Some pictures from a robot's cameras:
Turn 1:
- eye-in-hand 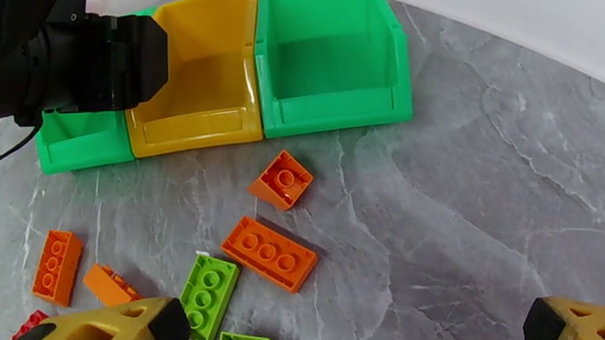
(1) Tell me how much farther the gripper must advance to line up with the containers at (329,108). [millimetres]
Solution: 227
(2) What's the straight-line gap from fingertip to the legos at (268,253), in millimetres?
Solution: 191
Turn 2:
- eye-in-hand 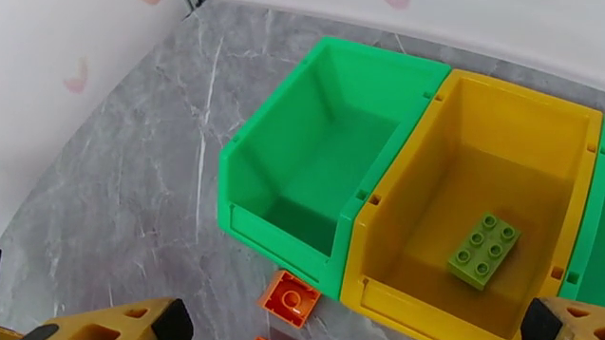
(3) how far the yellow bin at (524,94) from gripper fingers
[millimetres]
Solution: 222
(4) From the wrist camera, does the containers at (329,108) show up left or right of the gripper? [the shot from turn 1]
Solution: left
